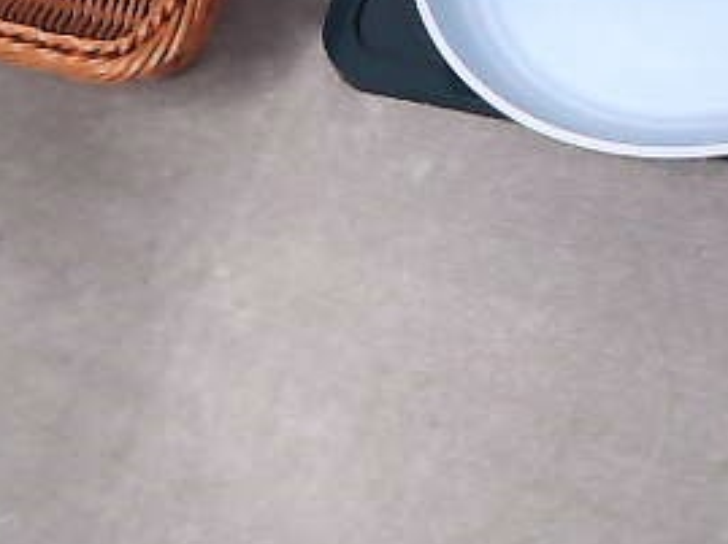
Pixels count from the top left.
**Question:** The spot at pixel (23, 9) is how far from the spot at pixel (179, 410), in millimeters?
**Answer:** roughly 191 millimeters

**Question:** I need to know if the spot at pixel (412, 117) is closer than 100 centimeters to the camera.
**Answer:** yes

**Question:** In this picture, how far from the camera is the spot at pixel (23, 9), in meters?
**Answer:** roughly 0.514 meters

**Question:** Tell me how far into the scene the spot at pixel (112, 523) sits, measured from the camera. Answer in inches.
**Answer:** roughly 17.0 inches

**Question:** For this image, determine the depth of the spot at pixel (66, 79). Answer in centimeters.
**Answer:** roughly 50.9 centimeters

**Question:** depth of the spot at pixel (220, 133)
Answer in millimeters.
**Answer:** roughly 477 millimeters

